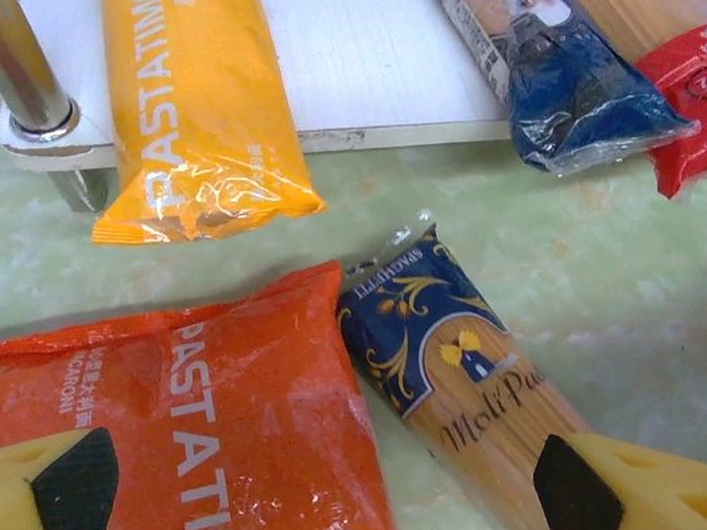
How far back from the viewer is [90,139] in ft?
0.775

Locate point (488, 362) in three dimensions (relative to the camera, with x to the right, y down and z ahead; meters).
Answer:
(0.058, 0.042, 0.233)

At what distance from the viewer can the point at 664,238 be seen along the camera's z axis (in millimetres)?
338

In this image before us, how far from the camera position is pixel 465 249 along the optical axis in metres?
0.313

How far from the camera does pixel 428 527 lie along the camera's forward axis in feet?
0.781

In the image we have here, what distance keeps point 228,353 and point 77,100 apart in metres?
0.147

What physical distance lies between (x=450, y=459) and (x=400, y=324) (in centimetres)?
6.1

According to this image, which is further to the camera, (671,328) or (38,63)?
(671,328)

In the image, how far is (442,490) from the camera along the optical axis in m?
0.247

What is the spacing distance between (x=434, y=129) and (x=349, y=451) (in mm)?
164

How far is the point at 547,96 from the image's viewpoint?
0.808ft

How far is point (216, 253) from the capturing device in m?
0.289

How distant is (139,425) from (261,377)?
0.155ft

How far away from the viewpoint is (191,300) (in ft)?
0.899

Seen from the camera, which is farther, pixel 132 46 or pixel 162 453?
pixel 132 46

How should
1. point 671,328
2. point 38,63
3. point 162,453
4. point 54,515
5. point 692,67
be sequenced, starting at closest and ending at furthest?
point 54,515, point 162,453, point 38,63, point 692,67, point 671,328

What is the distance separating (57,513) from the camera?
0.241 feet

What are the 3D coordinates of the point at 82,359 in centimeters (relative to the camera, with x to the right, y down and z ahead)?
(-11.1, 3.9, 21.1)

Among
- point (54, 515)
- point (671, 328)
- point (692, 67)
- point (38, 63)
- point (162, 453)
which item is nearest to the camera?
point (54, 515)

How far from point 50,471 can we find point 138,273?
0.219 metres

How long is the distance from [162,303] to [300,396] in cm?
11.0

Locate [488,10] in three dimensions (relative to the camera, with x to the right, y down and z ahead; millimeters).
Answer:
(71, -134, 280)
